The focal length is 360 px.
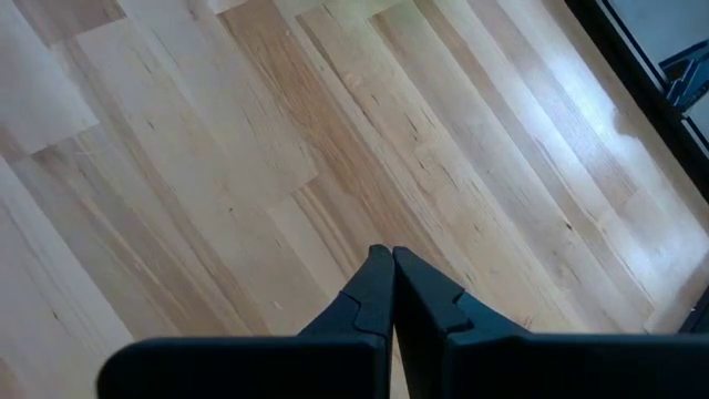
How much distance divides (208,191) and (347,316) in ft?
0.524

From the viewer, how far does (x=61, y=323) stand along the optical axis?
0.168m

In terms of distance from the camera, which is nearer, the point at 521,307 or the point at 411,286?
the point at 411,286

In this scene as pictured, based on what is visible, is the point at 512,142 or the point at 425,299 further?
the point at 512,142

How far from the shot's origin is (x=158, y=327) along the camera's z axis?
0.179 meters

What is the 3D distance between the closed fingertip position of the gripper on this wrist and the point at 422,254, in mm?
125

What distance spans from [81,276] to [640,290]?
1.217 feet

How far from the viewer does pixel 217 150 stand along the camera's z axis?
205 mm

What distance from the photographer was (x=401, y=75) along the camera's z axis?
0.826 feet

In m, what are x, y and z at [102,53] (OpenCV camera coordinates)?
(-0.143, -0.080, 0.197)

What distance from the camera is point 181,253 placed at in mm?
189

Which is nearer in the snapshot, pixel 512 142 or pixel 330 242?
pixel 330 242

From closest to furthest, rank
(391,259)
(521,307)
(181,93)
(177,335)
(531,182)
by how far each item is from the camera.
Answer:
(391,259), (177,335), (181,93), (521,307), (531,182)

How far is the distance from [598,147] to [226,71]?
11.44 inches

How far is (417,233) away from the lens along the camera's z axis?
0.759 feet

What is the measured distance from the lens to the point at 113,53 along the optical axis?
19.8cm

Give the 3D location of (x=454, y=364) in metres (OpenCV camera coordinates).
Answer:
(0.014, 0.025, 0.055)

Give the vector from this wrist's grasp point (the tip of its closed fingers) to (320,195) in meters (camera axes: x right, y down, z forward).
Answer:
(-0.035, -0.021, 0.108)

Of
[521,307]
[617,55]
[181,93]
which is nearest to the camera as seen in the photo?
[181,93]

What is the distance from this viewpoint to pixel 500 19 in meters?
0.291

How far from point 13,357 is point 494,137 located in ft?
0.979

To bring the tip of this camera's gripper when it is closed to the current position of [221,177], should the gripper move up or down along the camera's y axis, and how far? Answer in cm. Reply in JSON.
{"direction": "up", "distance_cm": 3.1}

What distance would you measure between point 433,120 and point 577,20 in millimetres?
188

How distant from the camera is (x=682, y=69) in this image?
323mm

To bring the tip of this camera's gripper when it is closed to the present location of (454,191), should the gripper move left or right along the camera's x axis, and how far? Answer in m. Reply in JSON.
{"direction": "right", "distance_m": 0.053}

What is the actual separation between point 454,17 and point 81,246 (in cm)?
28.6

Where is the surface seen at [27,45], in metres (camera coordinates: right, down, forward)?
(-0.175, -0.080, 0.187)
